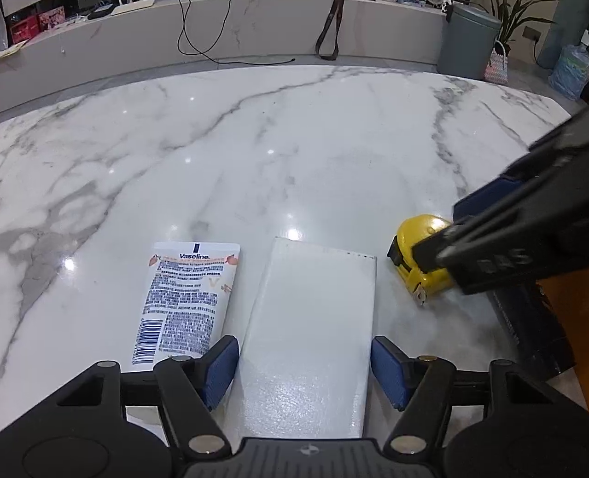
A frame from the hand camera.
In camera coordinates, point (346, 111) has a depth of 340 millimetres.
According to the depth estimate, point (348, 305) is 154 millimetres from the camera.
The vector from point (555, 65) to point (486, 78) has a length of 1056 millimetres.
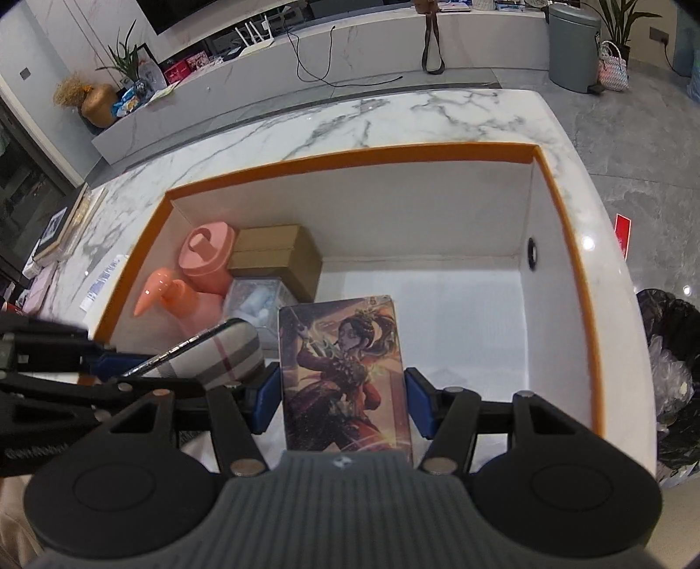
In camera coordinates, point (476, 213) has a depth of 218 millimetres.
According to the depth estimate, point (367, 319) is 143 millimetres from the camera.
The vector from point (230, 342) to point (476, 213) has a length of 185 millimetres.
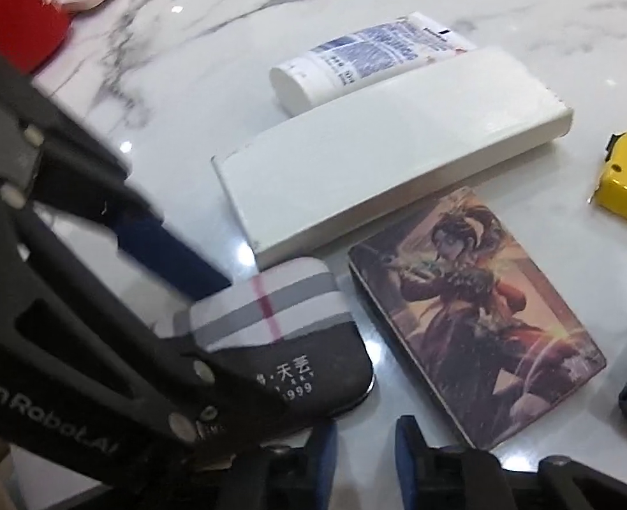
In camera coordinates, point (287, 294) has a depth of 168 millimetres.
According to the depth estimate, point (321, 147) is 198 millimetres from the camera.
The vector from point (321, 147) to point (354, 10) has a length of 161 millimetres.
